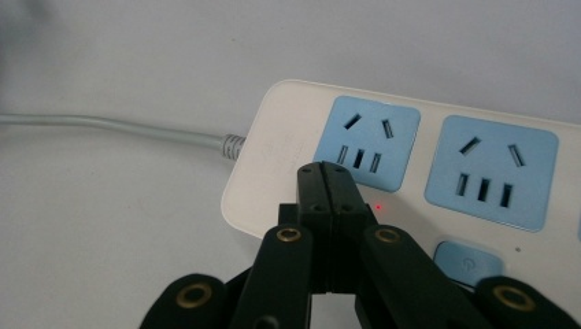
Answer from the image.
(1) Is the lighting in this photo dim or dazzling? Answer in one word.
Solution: Dim
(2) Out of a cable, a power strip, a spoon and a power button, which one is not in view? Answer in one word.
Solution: Spoon
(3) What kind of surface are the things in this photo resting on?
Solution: They are resting on a plain, pale grey surface.
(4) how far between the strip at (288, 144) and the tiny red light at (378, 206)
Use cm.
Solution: 4.3 cm
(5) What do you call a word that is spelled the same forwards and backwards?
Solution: A word spelled the same forwards and backwards is called a palindrome.
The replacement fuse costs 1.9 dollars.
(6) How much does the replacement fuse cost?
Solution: The replacement fuse costs 1.9 dollars.
